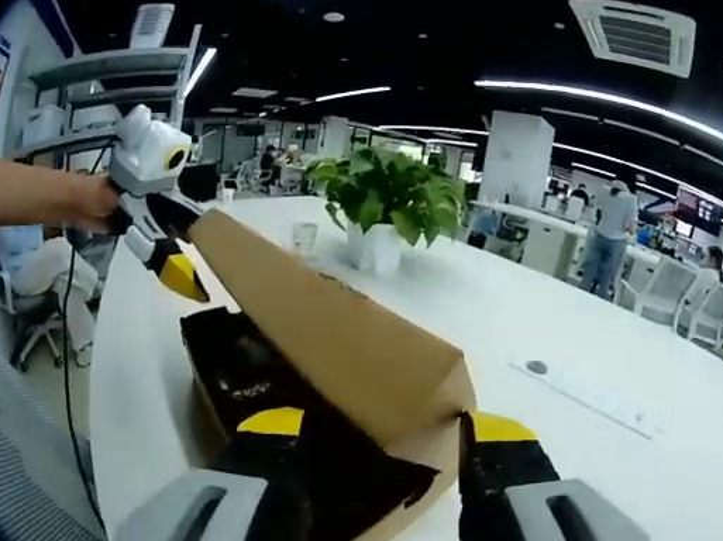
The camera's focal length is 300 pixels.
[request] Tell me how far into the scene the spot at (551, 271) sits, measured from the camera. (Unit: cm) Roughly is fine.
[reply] 262 centimeters
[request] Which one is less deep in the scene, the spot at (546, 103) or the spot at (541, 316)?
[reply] the spot at (541, 316)
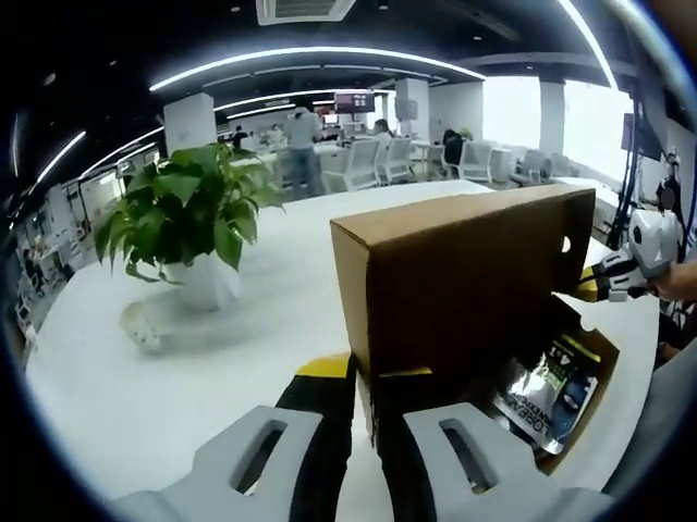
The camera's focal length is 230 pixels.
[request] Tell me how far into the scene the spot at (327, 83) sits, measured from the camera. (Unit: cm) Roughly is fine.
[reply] 512 centimeters
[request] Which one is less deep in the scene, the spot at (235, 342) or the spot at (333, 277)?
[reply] the spot at (235, 342)
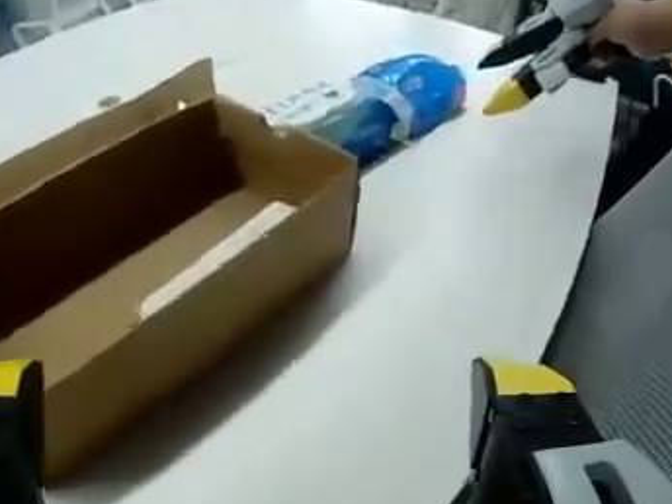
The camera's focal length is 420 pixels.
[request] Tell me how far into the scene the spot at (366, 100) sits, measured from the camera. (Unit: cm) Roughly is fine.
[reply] 39 centimeters
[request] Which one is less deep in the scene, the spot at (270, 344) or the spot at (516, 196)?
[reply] the spot at (270, 344)
